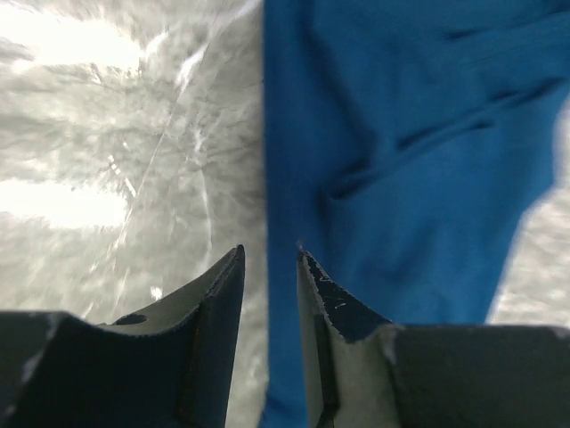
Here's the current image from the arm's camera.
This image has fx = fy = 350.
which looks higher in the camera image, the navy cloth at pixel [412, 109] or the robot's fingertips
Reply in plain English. In the camera image, the navy cloth at pixel [412, 109] appears higher than the robot's fingertips.
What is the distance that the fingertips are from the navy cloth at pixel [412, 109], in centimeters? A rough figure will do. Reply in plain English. Distance from the claw tips to the navy cloth at pixel [412, 109] is estimated at 11 cm.
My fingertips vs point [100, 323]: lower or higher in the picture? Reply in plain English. The fingertips are higher in the picture.
